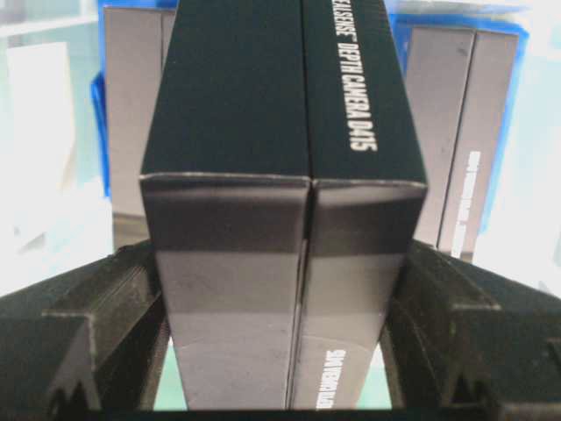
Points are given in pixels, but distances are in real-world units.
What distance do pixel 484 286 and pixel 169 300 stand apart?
0.060 m

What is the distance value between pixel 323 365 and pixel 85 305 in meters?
0.063

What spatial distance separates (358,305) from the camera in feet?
0.386

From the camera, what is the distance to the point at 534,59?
361 mm

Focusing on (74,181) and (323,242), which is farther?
(74,181)

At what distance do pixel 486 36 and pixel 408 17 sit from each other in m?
0.080

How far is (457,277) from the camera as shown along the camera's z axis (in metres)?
0.106

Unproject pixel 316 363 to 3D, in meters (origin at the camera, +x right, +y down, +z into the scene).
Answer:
(0.010, 0.035, 0.136)

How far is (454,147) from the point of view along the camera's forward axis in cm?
29.7

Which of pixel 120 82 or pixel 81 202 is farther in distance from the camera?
pixel 81 202

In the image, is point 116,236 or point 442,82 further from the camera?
point 116,236

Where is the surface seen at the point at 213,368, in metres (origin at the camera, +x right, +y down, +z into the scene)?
(-0.015, 0.037, 0.138)

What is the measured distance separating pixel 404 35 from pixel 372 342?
21.1 centimetres

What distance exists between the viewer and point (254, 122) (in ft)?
0.318

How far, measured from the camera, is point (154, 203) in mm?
91

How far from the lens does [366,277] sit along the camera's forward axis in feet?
0.358

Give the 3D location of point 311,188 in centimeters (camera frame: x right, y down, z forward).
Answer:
(0.5, -0.5, 9.0)

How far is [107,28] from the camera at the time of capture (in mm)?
293

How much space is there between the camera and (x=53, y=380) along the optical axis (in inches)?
3.07

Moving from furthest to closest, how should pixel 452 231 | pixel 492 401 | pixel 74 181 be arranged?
pixel 74 181 > pixel 452 231 > pixel 492 401

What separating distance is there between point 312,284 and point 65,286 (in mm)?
46

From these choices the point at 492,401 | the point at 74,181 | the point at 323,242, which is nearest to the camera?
the point at 492,401

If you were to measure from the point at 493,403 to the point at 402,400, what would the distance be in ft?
0.138
